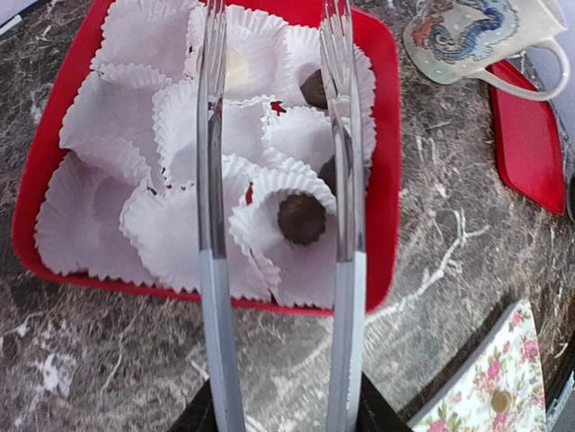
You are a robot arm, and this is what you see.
Q: Would you say my fingertips are to the left of the red box at pixel (374, 38)?
A: Yes
Q: To bring the cream mug at pixel (454, 38) into line with the stationary gripper, toward which side of the picture should it be moved?
A: Left
Q: Looking at this image, if the gripper moves 30 cm forward, will the fingertips travel beyond the red box at pixel (374, 38)?
A: Yes
Q: If the gripper has to get closer to the red box at pixel (374, 38), which way should it move vertically in the image, down or up?
A: Up
